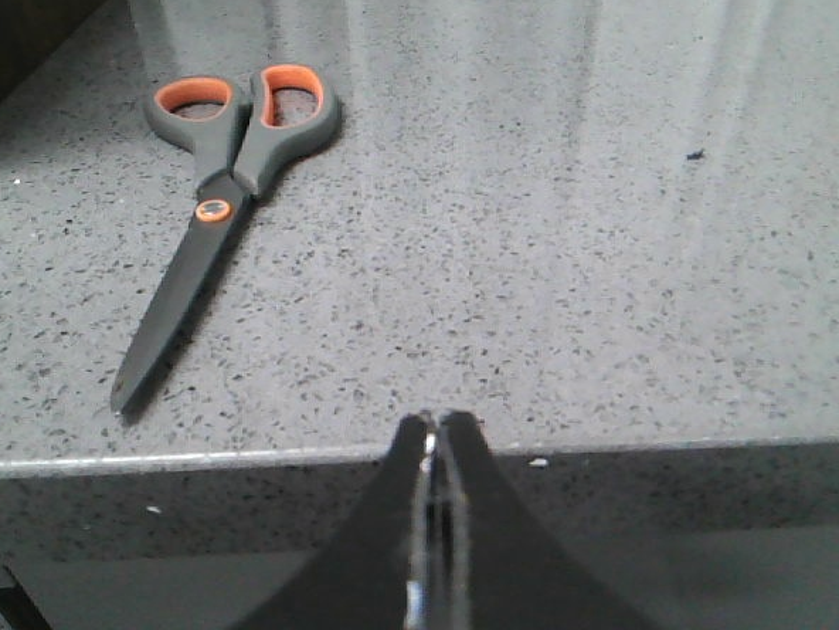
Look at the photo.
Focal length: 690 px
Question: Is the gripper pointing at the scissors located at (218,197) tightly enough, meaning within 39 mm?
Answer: No

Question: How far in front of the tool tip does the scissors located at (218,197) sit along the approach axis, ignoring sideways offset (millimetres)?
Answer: About 133 mm

